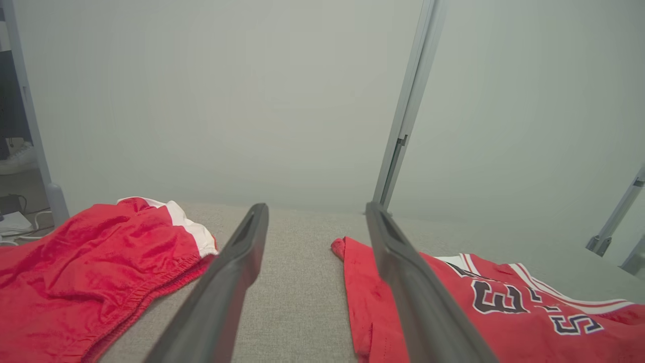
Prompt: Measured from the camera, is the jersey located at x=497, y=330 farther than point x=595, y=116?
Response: No

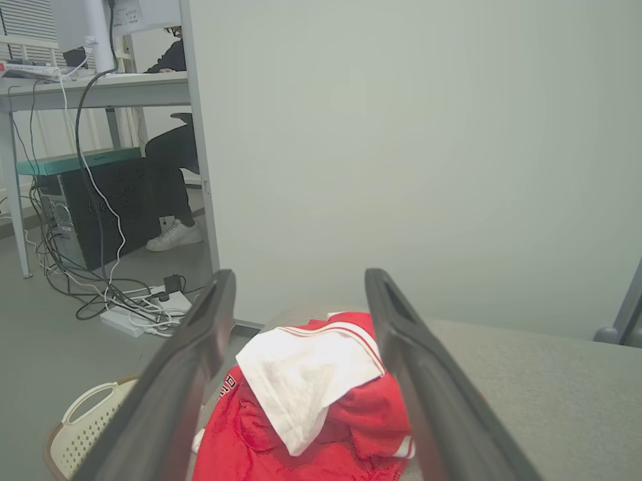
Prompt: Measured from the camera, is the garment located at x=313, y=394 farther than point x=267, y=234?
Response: No

